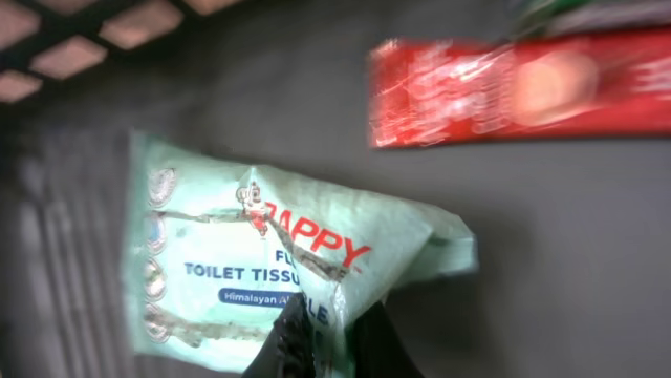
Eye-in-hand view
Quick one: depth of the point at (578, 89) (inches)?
4 in
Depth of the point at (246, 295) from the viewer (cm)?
11 cm
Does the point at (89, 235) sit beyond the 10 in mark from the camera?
no
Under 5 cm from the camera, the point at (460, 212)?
no
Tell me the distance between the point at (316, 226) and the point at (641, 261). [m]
0.10 m
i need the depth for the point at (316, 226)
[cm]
10 cm
